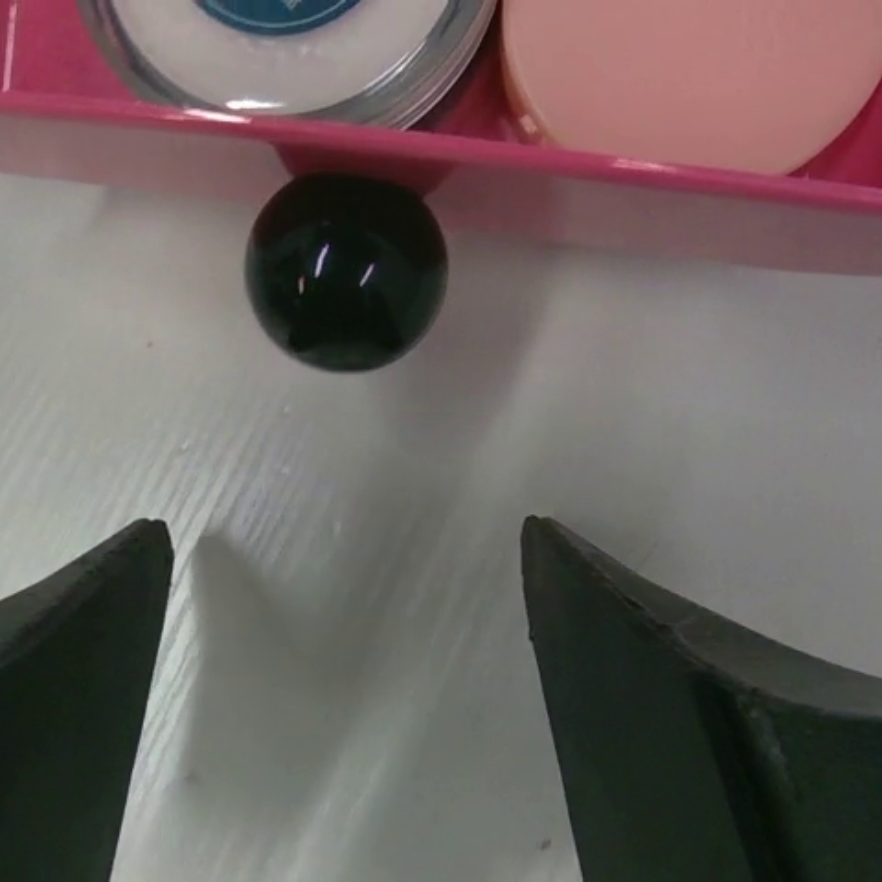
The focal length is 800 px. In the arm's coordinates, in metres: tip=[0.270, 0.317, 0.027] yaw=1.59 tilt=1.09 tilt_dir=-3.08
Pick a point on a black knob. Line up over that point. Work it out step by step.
Black knob: pixel (344, 258)
Spot straight below the gripper: (347, 538)
Offset right in the picture ≈ 0.006 m
Offset up in the picture ≈ 0.034 m
Picture right, in the arm's axes = (cos(yaw), sin(yaw)) = (cos(1.59), sin(1.59)) = (-0.019, 1.000)
Picture up, in the arm's axes = (-sin(yaw), cos(yaw)) = (-1.000, -0.019)
Move = offset right × picture right + offset up × picture up = 0.006 × (-0.019, 1.000) + 0.034 × (-1.000, -0.019) = (-0.034, 0.005) m
Goal = tip + move = (0.270, 0.317) + (-0.034, 0.005) = (0.236, 0.322) m
Length of the move = √((-0.034)² + 0.005²) = 0.034 m
Lined up to begin with (within 0.02 m)? 0.034 ≥ 0.02, so no
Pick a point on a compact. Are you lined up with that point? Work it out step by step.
Compact: pixel (316, 59)
Spot straight below the gripper: (347, 538)
Offset right in the picture ≈ 0.002 m
Offset up in the picture ≈ 0.062 m
Picture right, in the arm's axes = (cos(yaw), sin(yaw)) = (cos(1.59), sin(1.59)) = (-0.019, 1.000)
Picture up, in the arm's axes = (-sin(yaw), cos(yaw)) = (-1.000, -0.019)
Move = offset right × picture right + offset up × picture up = 0.002 × (-0.019, 1.000) + 0.062 × (-1.000, -0.019) = (-0.062, 0.001) m
Goal = tip + move = (0.270, 0.317) + (-0.062, 0.001) = (0.208, 0.318) m
Length of the move = √((-0.062)² + 0.001²) = 0.062 m
Lined up (within 0.02 m)? 0.062 ≥ 0.02, so no
